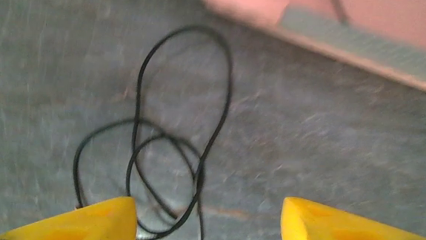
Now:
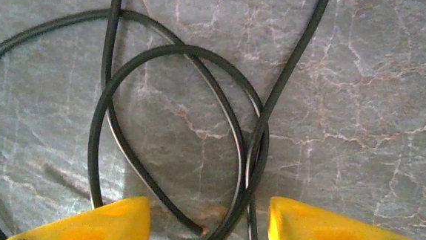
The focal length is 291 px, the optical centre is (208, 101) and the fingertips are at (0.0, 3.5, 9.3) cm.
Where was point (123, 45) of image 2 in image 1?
[140, 134]
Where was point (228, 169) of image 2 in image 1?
[188, 187]
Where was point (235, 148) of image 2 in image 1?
[190, 177]
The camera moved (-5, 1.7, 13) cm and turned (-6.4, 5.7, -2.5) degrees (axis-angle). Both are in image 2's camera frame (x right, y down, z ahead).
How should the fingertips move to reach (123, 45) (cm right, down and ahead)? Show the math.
Match in image 1: (140, 134)
Lens distortion: small
Without the rotation = (140, 134) rotated by (6.4, -5.7, 2.5) degrees = (108, 98)
Parallax in y = 98 - 45 = 53 px
Pixels from centre = 98 - 101 = -3 px
Depth = (focal length · move down - pixels from centre · move ahead) / parallax = (291 · 1.7 - (-3) · 13) / 53 = (494.7 - (-39)) / 53 = 533.7 / 53 = 10.1 cm
Right of the camera = (x - centre x) · depth / focal length = (123 - 208) · 10.1 / 291 = -3.0 cm
Down from the camera = (y - centre y) · depth / focal length = (45 - 101) · 10.1 / 291 = -1.9 cm
From the fingertips = (right, down, depth) - fingertips = (-3.0, -1.9, 10.1) - (0.0, 3.5, 9.3) = (-3.0, -5.4, 0.8) cm
Between the fingers? no
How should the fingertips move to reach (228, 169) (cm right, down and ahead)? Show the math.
Match in image 1: (188, 187)
Lens distortion: small
Without the rotation = (188, 187) rotated by (6.4, -5.7, 2.5) degrees = (157, 152)
Parallax in x = 157 - 228 = -71 px
Pixels from centre = 157 - 208 = -51 px
Depth = (focal length · move right - pixels from centre · move ahead) / parallax = (291 · (-5) - (-51) · 13) / (-71) = (-1455 - (-663)) / (-71) = -792 / (-71) = 11.2 cm
Right of the camera = (x - centre x) · depth / focal length = (228 - 208) · 11.2 / 291 = 0.8 cm
Down from the camera = (y - centre y) · depth / focal length = (169 - 101) · 11.2 / 291 = 2.6 cm
From the fingertips = (right, down, depth) - fingertips = (0.8, 2.6, 11.2) - (0.0, 3.5, 9.3) = (0.8, -0.9, 1.9) cm
Between the fingers? no
